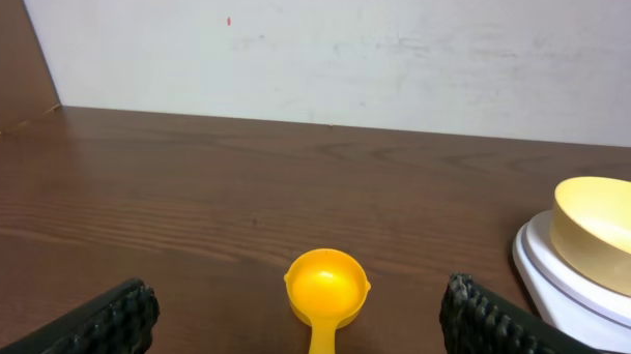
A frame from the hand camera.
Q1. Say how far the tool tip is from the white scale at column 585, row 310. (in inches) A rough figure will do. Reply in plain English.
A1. Measured at the fingertips, my distance to the white scale at column 585, row 310 is 11 inches.

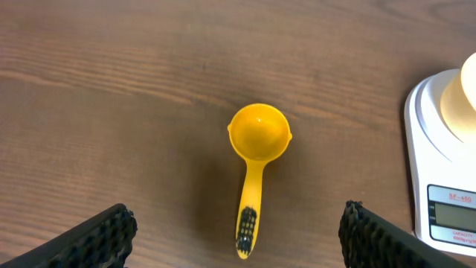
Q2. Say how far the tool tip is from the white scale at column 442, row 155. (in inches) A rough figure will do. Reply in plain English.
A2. Measured at the fingertips, my distance to the white scale at column 442, row 155 is 11 inches.

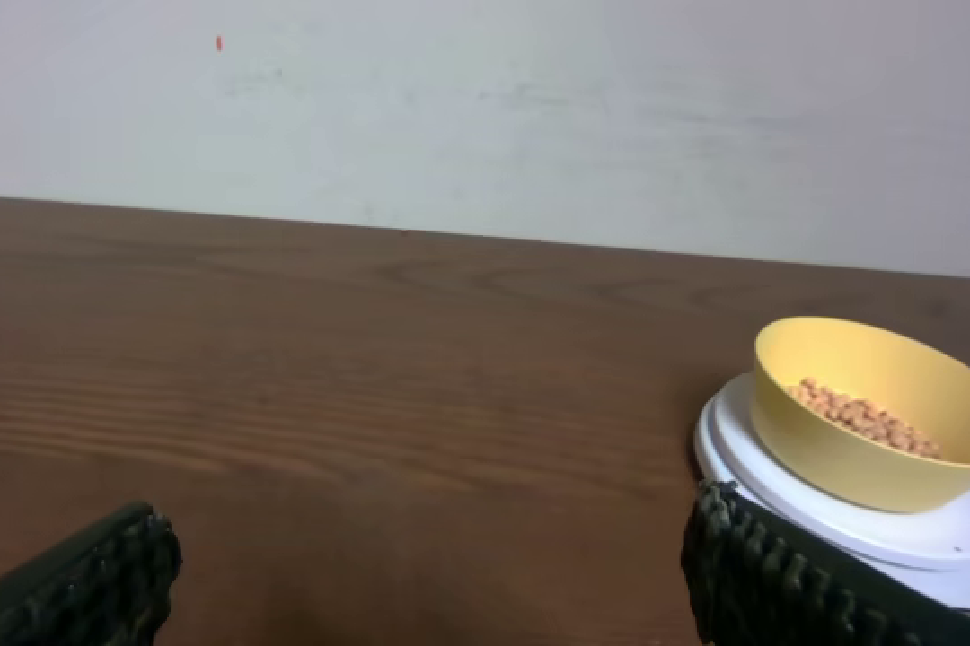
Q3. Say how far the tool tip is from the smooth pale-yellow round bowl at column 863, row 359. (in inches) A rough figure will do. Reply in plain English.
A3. Measured at the fingertips, my distance to the smooth pale-yellow round bowl at column 863, row 359 is 14 inches.

